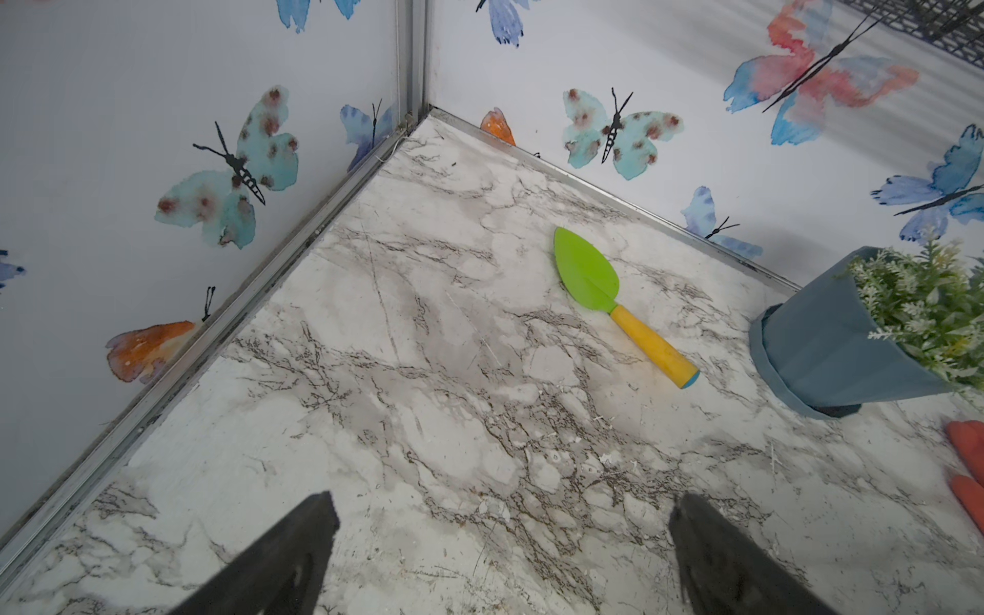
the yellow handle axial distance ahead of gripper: 0.225 m
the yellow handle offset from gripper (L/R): right 0.175 m
